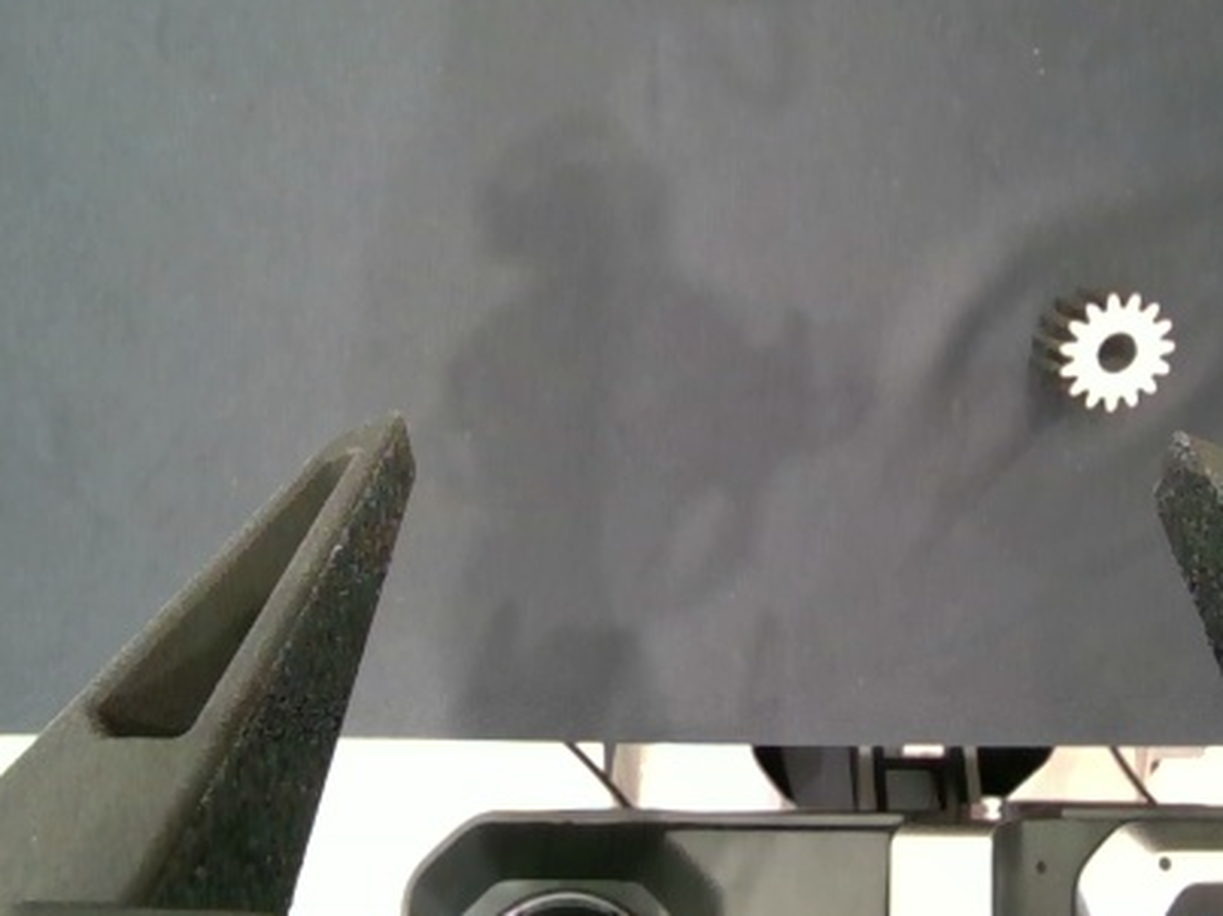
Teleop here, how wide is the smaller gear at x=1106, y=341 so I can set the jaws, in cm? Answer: 4.4 cm
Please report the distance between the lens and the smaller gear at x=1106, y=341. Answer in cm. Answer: 35.7 cm
